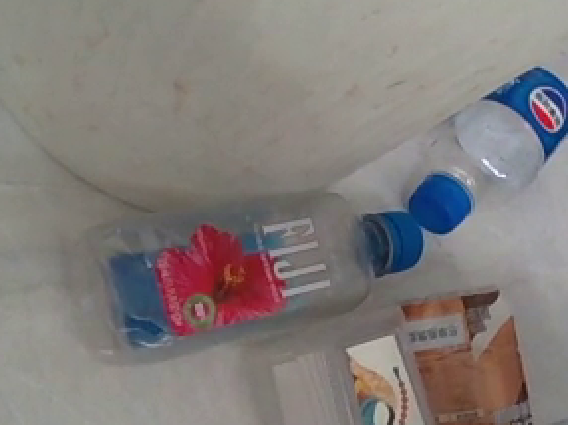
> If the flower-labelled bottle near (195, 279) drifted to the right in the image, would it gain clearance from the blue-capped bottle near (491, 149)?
No.
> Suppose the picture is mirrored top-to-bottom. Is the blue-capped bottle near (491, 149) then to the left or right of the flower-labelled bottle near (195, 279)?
Right.
